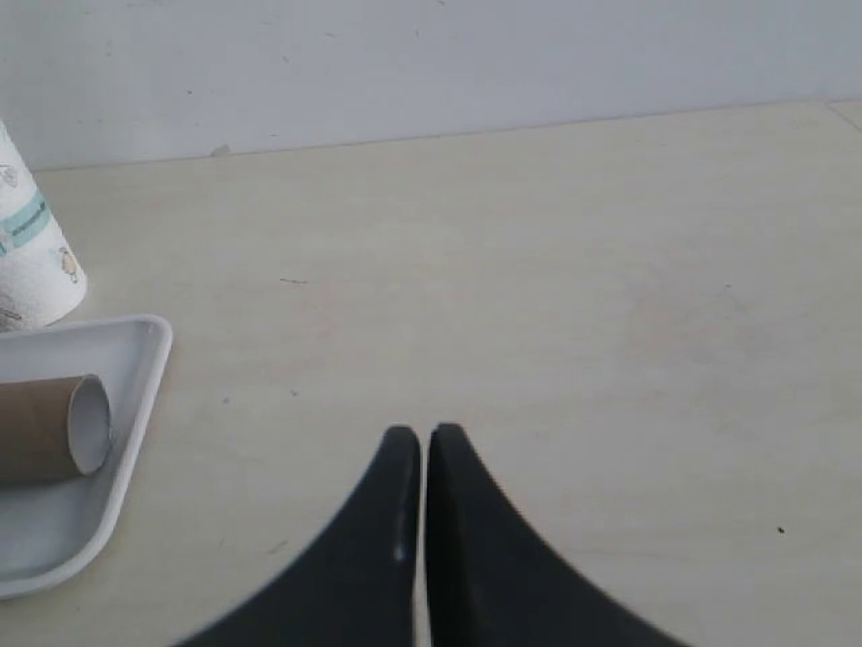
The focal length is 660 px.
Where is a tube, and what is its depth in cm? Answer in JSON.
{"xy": [53, 429], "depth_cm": 32.0}
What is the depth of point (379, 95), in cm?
63.4
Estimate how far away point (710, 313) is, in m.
0.40
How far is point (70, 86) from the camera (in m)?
0.63
